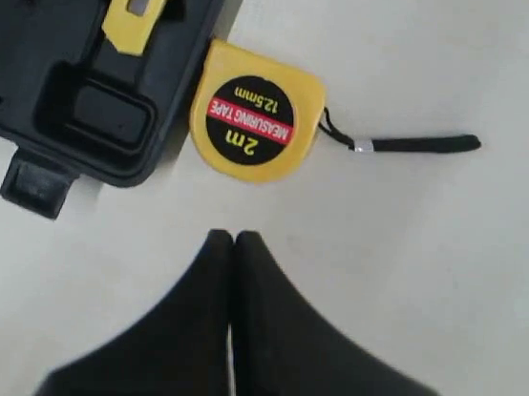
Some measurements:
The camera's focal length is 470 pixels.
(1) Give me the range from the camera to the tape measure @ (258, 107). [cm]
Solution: About 21.2 centimetres
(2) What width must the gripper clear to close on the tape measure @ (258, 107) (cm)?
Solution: About 5.6 centimetres
